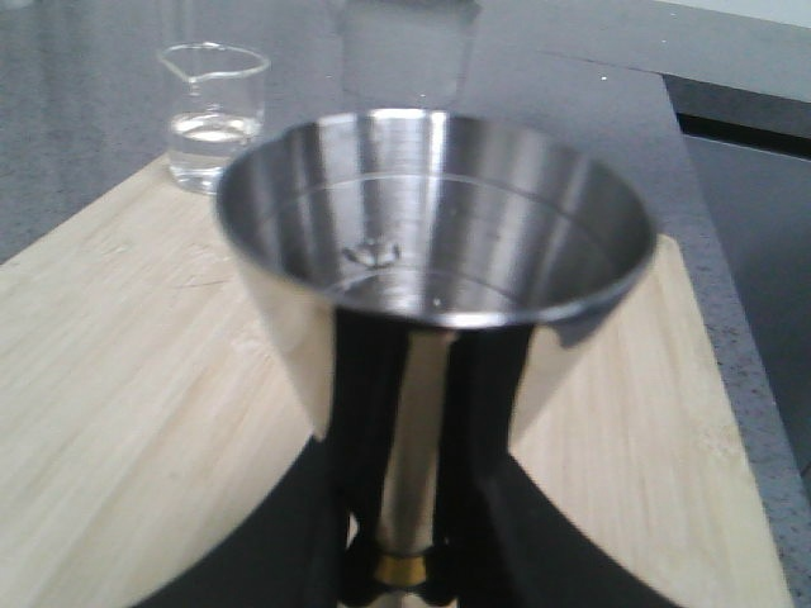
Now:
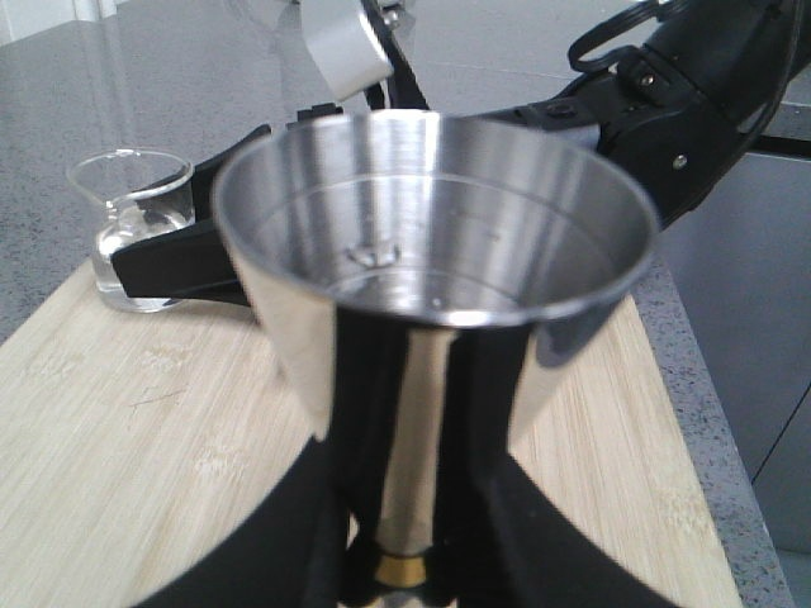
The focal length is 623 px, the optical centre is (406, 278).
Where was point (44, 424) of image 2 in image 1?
[93, 292]
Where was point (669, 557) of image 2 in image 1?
[695, 476]
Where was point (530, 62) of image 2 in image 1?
[593, 50]
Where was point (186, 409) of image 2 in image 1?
[227, 296]
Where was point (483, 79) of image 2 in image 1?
[544, 60]
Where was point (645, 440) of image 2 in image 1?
[680, 375]
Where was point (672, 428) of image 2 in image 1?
[709, 368]
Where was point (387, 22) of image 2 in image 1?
moved
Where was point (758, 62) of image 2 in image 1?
moved
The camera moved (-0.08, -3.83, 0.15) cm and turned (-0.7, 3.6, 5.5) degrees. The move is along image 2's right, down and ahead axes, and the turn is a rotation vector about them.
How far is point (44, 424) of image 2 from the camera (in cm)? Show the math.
Same point in image 1: (93, 292)
Lens distortion: small
With the camera's turn undone = (93, 292) rotated by (0.7, -3.6, -5.5) degrees = (45, 318)
Disparity in y = 318 - 424 = -106 px
Pixels from centre = 318 - 278 = 40 px
Depth = (focal length * move down - pixels from centre * move ahead) / disparity = (623 * (-3.83) - 40 * 0.15) / (-106) = (-2386.09 - 6) / (-106) = -2392.09 / (-106) = 22.6 cm
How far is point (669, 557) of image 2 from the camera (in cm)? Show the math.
Same point in image 1: (695, 476)
Lens distortion: small
With the camera's turn undone = (695, 476) rotated by (0.7, -3.6, -5.5) degrees = (664, 437)
Disparity in y = 437 - 557 = -120 px
Pixels from centre = 437 - 278 = 159 px
Depth = (focal length * move down - pixels from centre * move ahead) / disparity = (623 * (-3.83) - 159 * 0.15) / (-120) = (-2386.09 - 23.85) / (-120) = -2409.94 / (-120) = 20.1 cm
